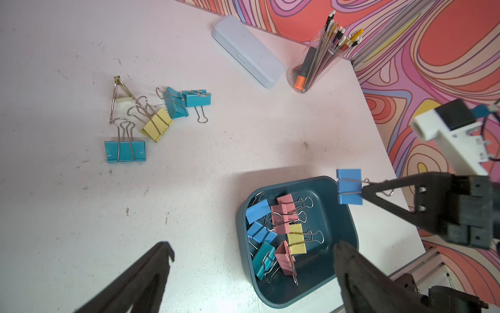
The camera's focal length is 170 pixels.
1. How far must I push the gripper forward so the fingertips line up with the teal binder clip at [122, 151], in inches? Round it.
approximately 7 inches
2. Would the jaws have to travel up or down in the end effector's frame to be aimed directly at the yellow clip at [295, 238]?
down
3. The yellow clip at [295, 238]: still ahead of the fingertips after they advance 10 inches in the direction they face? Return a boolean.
false
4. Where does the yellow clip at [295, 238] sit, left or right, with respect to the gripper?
right
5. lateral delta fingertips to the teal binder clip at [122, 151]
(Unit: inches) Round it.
left 8 inches
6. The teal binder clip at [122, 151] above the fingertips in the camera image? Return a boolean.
true
